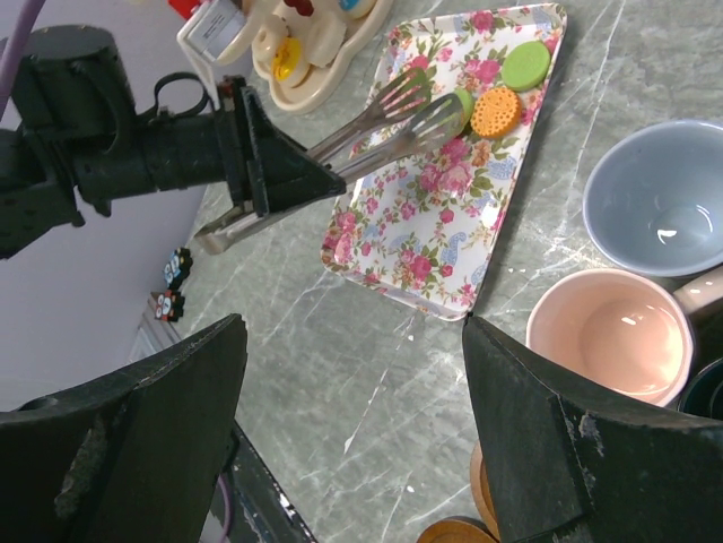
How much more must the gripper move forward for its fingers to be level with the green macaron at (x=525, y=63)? 12.5 in
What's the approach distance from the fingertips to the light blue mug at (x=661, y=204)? 5.3 in
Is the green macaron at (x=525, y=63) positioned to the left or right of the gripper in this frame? right
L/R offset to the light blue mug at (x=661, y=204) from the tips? 7.6 in right
